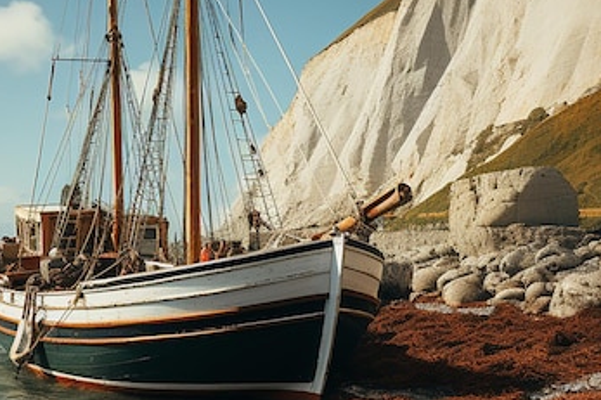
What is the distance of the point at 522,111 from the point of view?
75.9 meters

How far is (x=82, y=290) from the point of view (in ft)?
51.4

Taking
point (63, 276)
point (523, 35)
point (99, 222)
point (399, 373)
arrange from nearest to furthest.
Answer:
point (399, 373) → point (63, 276) → point (99, 222) → point (523, 35)

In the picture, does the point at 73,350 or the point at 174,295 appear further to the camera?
the point at 73,350

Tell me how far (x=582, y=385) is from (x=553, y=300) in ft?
30.4

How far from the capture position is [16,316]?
1940cm

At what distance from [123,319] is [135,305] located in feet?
1.99

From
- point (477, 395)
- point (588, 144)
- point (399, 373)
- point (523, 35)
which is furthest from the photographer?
point (523, 35)

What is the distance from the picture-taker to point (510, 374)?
14.2 meters

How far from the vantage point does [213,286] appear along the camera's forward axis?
43.2 feet

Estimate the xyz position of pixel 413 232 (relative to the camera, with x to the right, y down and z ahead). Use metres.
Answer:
(8.41, 2.51, 51.14)

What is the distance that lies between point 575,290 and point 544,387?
8.71 metres

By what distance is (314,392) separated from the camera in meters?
13.3

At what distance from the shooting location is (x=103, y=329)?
595 inches

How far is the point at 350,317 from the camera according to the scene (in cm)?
1379

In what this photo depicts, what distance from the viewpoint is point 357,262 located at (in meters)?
13.7

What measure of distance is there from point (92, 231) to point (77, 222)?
854mm

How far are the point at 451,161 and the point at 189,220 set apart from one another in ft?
218

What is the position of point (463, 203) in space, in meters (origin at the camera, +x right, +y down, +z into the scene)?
(8.39, 0.22, 35.39)

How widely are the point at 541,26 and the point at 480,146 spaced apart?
1496 centimetres

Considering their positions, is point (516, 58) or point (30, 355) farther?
point (516, 58)

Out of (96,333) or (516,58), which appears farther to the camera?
(516,58)

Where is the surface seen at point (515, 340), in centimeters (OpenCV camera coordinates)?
(554, 364, 1753)
